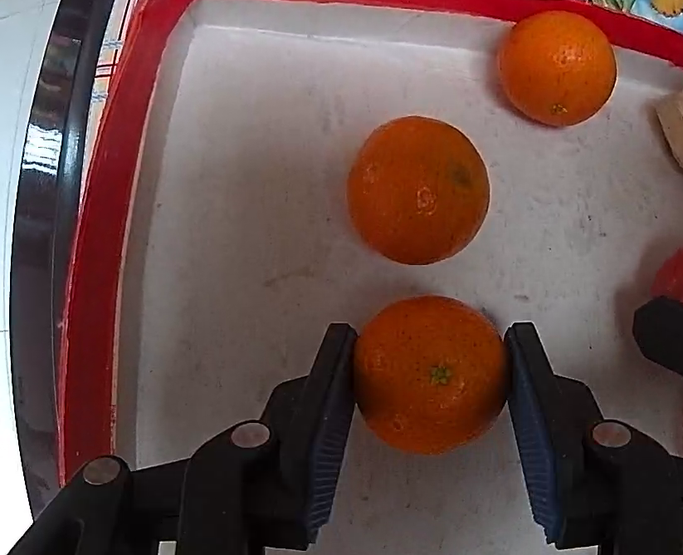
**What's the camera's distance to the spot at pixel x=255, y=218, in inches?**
5.5 in.

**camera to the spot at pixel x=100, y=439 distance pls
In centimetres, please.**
11.1 cm.

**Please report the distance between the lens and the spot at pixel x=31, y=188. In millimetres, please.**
147 mm.

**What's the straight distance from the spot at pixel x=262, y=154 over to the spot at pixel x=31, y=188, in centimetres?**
8.3 cm.

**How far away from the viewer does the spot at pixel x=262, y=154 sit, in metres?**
0.142 m.

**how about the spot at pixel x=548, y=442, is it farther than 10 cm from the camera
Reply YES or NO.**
NO.

